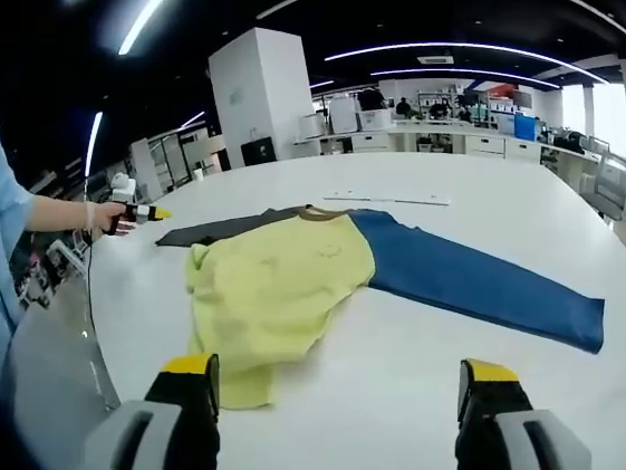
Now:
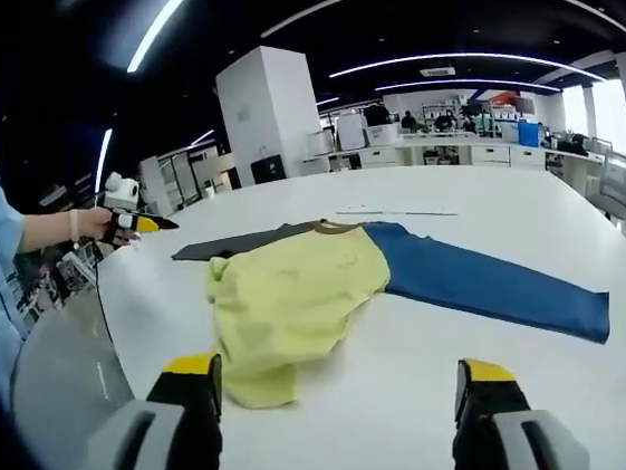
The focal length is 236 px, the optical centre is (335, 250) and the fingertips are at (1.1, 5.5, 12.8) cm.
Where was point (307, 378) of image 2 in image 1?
[282, 378]
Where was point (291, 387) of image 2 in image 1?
[267, 388]
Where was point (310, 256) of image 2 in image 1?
[293, 244]
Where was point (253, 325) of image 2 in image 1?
[230, 319]
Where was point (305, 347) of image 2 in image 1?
[281, 346]
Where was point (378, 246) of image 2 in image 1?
[364, 235]
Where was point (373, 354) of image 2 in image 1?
[353, 355]
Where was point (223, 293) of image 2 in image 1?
[203, 283]
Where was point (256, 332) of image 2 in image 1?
[232, 326]
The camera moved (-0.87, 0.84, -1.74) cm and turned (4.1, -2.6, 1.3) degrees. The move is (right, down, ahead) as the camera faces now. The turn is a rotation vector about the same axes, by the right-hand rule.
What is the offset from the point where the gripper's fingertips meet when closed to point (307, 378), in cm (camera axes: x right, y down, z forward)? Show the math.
Same point in image 1: (282, 378)
Lens distortion: noticeable, but triangulation still works here
With the camera's turn undone = (282, 378) rotated by (-4.1, 2.6, -1.3) degrees = (294, 401)
Disparity in y = 401 - 378 = 23 px
Pixels from centre = 401 - 250 = 151 px
Depth = (focal length · move down - pixels from centre · move ahead) / disparity = (236 · 0.84 - 151 · (-1.74)) / 23 = (198.24 - (-262.74)) / 23 = 460.98 / 23 = 20.0 cm
Right of the camera ≈ -2.6 cm
Down from the camera ≈ 12.2 cm
From the fingertips = (right, down, depth) - fingertips = (-2.6, 12.2, 20.0) - (1.1, 5.5, 12.8) = (-3.7, 6.7, 7.2) cm
If I closed now, would that point be between the fingertips? no
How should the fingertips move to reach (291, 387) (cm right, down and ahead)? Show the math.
Same point in image 1: (267, 388)
Lens distortion: too large to triangulate
Estimated depth ≈ 18.2 cm
Right of the camera ≈ -3.9 cm
Down from the camera ≈ 12.3 cm
From the fingertips = (right, down, depth) - fingertips = (-3.9, 12.3, 18.2) - (1.1, 5.5, 12.8) = (-5.0, 6.8, 5.4) cm
If I closed now, would that point be between the fingertips? no
